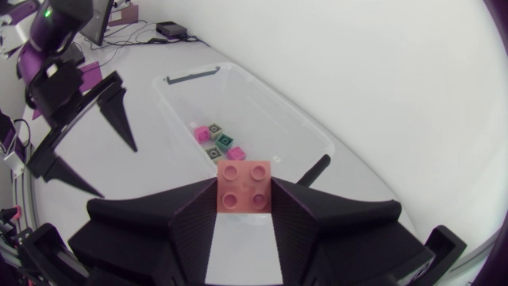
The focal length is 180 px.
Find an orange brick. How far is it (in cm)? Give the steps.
Position in the image: (244, 179)
Opposite edges: (243, 212), (244, 160)
Span in pixels = sqrt((244 - 243)**2 + (212 - 160)**2) = 52 px
True span ~ 3.0 cm
Distance from the camera = focal length * true span / span in pixels = 180 * 3.0 / 52 = 10.4 cm
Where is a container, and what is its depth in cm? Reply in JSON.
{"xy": [262, 103], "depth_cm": 34.2}
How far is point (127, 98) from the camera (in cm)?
46.5
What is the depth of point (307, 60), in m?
0.556
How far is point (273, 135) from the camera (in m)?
0.347
